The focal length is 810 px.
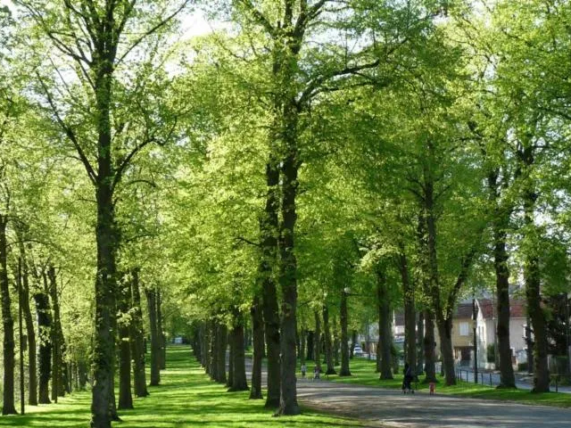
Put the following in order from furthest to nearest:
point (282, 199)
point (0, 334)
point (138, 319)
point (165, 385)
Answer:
point (165, 385) > point (0, 334) > point (138, 319) > point (282, 199)

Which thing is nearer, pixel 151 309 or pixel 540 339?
pixel 540 339

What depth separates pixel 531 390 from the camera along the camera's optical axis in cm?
3774

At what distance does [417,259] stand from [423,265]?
47 cm

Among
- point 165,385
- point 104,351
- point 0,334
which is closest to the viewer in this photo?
point 104,351

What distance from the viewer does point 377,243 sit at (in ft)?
141

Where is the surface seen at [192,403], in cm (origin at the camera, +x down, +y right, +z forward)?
(823, -405, 3507)

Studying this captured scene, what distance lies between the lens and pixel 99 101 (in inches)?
818

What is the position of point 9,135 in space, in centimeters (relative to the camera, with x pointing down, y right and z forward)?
(-233, -814, 2382)

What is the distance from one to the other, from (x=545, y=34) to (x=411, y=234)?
15.3m

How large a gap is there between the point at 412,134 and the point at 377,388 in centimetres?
2347

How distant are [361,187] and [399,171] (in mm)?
1263

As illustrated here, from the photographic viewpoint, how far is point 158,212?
31959 millimetres

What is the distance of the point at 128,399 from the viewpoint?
3463cm

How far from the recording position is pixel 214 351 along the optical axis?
59.0 m

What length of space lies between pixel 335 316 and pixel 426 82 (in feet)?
170

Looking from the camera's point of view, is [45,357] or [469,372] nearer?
[45,357]

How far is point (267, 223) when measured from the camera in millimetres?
26563

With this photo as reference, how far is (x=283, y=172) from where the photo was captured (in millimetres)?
25531

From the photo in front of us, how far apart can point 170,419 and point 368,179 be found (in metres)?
10.3

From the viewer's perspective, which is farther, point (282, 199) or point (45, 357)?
point (45, 357)

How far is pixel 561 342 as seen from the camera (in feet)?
199

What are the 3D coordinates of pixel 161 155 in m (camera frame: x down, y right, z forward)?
(-2.02, -4.31, 27.97)
